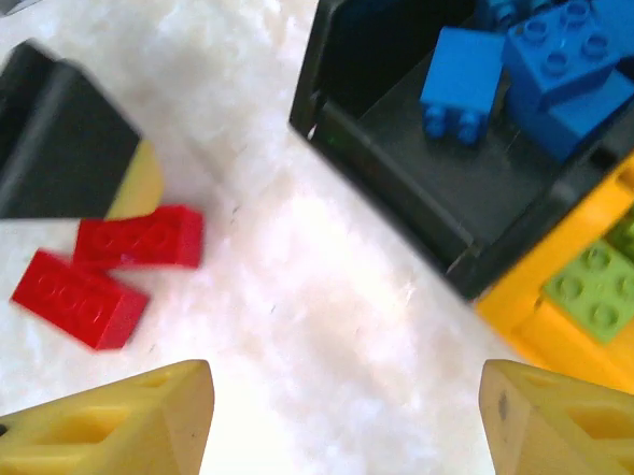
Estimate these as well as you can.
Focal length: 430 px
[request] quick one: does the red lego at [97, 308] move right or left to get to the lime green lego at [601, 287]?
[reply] right
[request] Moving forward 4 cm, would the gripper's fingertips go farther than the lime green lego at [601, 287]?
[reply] no
